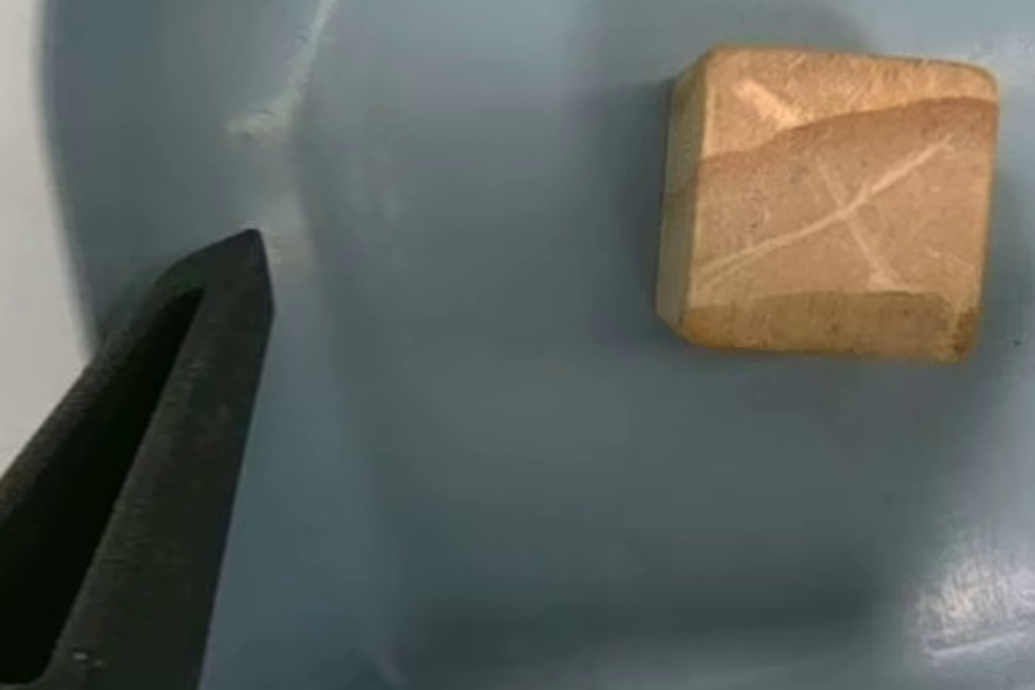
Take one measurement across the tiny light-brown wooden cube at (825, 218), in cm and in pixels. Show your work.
Real span ~ 2.6 cm
Edge pixels: (814, 353), (839, 54)
Span in the image = sqrt((839 - 814)**2 + (353 - 54)**2) = 300 px
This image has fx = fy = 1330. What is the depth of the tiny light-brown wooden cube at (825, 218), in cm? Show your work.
Depth = focal length * real span / span in the image = 1330 * 2.6 / 300 = 11.5 cm
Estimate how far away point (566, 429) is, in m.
0.143
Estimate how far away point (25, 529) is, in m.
0.088
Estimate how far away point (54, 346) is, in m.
0.144
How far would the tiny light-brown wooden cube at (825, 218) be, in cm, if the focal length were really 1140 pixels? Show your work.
Depth = focal length * real span / span in the image = 1140 * 2.6 / 300 = 9.9 cm
